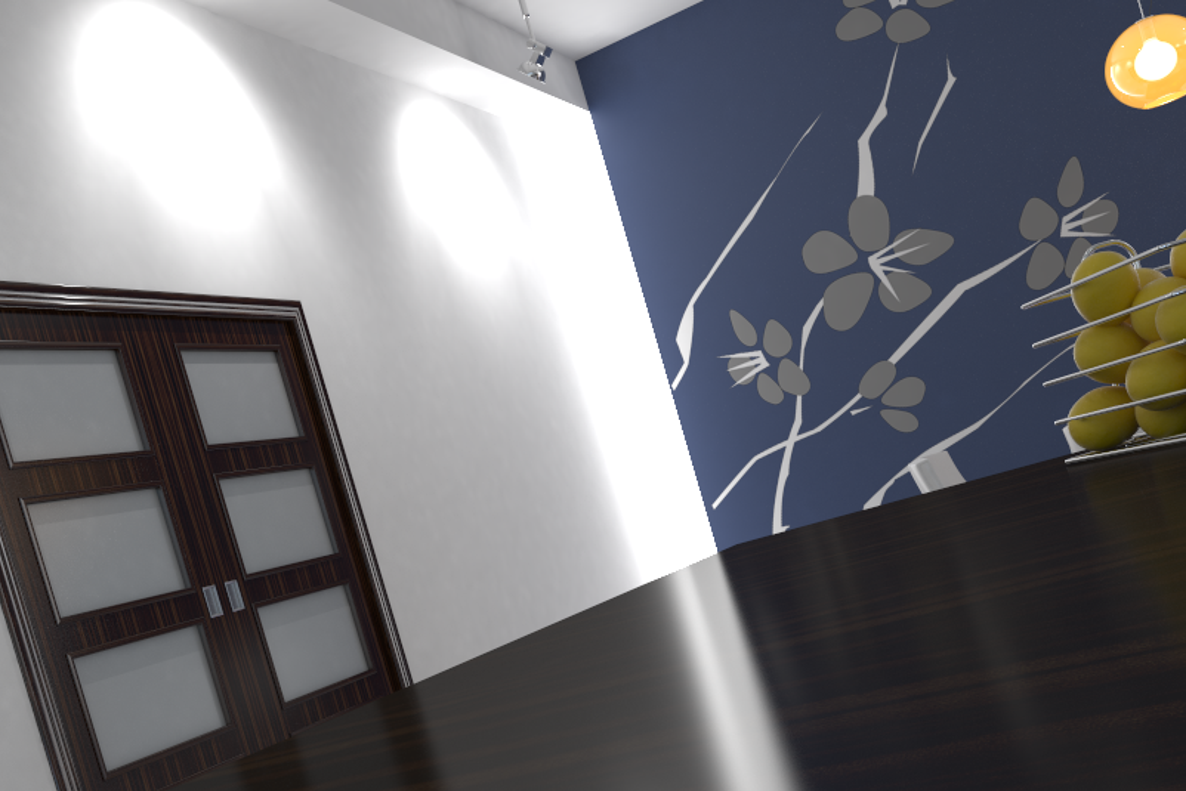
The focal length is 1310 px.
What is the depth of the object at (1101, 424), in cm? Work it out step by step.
Edge pixels: (1067, 423), (1137, 423)
True size ≈ 5.8 cm
Size in pixels = 1137 - 1067 = 70 px
Depth = focal length · true size / size in pixels = 1310 · 5.8 / 70 = 108.5 cm
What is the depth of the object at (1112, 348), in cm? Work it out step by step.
Edge pixels: (1074, 344), (1145, 344)
True size ≈ 5.8 cm
Size in pixels = 1145 - 1074 = 71 px
Depth = focal length · true size / size in pixels = 1310 · 5.8 / 71 = 107.0 cm
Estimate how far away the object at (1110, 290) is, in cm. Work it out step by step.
Edge pixels: (1101, 250), (1101, 318)
True size ≈ 5.4 cm
Size in pixels = 318 - 250 = 68 px
Depth = focal length · true size / size in pixels = 1310 · 5.4 / 68 = 104.0 cm
